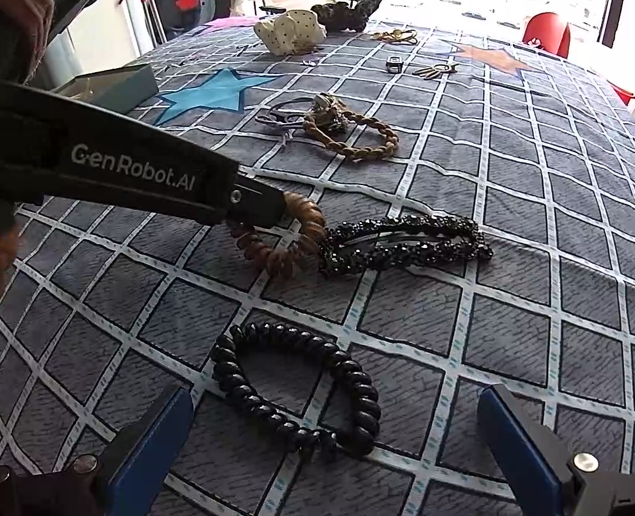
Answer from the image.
[request] what is distance of the surface at (476, 351) to the camera
Report lengths in cm.
[reply] ~12.1 cm
[request] The surface at (366, 382) or the surface at (496, 66), farther from camera?
[reply] the surface at (496, 66)
[request] Find the distance between the surface at (333, 245) and the camera. Report lengths in cm.
[reply] ~15.3 cm
[request] Find the real distance, not the image one, between the surface at (476, 351) and the surface at (88, 484). Report lengths in cm.
[reply] ~13.2 cm
[request] Let me know the depth of the surface at (88, 484). Report lengths in cm.
[reply] ~5.4 cm
[request] Now find how far the surface at (496, 66) is from the surface at (366, 382). Report lengths in cm.
[reply] ~39.9 cm
